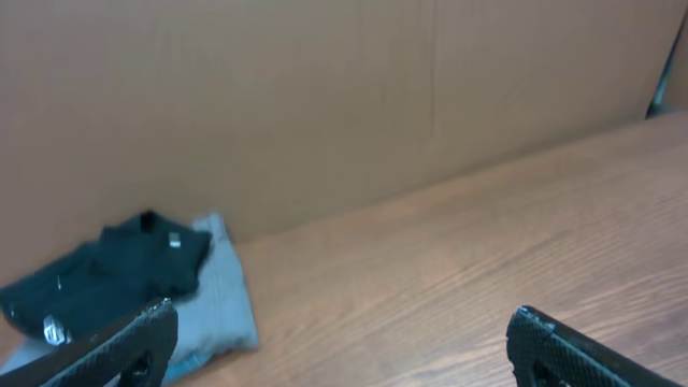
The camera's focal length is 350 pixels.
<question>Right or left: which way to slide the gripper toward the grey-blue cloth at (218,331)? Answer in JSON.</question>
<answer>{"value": "left"}</answer>
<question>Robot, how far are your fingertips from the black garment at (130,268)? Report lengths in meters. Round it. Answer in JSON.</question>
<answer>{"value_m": 0.45}</answer>
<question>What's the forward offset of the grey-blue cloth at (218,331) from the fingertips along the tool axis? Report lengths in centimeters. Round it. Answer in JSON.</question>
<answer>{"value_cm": 23}</answer>
